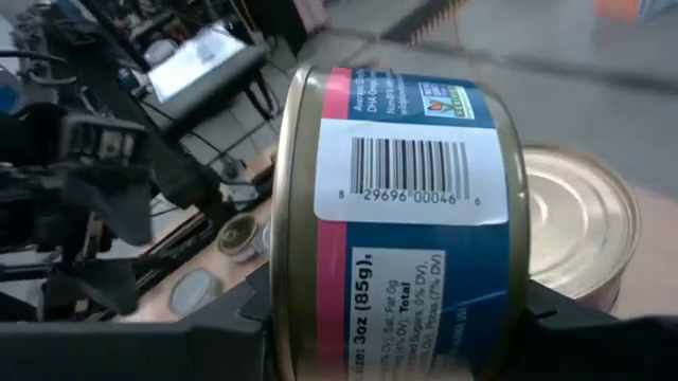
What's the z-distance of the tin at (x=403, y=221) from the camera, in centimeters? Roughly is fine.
6
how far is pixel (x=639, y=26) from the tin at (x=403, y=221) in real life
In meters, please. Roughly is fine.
2.52
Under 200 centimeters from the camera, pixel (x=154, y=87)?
yes
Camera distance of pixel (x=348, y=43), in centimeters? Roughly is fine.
343
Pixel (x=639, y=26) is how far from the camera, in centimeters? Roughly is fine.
181
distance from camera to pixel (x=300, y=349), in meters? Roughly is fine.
0.06
